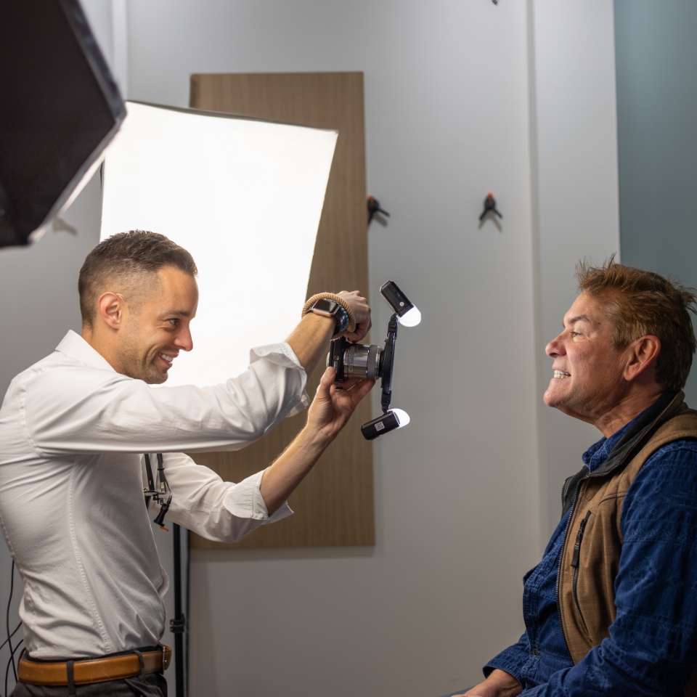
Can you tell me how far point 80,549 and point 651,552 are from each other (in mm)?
1112

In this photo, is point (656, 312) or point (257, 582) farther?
point (257, 582)

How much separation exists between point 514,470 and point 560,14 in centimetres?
196

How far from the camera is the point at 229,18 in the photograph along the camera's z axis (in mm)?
2840

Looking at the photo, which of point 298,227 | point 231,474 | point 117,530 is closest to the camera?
point 117,530

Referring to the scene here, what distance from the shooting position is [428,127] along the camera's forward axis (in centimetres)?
284

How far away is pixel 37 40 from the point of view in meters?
0.50

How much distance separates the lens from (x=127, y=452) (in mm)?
1253

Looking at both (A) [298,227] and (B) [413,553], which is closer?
(A) [298,227]

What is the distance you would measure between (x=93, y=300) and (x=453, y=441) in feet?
5.82

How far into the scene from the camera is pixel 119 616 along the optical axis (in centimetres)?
132

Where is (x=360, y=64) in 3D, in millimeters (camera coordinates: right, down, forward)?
(53, -1243, 2850)

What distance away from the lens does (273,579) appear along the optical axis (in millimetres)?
2770

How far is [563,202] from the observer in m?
2.74

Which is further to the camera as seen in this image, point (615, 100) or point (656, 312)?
point (615, 100)

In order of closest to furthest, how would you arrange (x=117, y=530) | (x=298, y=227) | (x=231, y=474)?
(x=117, y=530)
(x=298, y=227)
(x=231, y=474)

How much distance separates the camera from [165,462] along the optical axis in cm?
179

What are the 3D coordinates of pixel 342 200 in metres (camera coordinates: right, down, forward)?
(-0.03, -0.64, 2.81)

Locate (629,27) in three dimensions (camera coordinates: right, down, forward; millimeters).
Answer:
(1131, -1288, 2613)

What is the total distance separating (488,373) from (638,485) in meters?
1.52

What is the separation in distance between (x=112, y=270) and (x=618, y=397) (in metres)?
1.21

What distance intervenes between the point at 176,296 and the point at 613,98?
219 centimetres

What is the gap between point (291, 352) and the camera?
1304mm
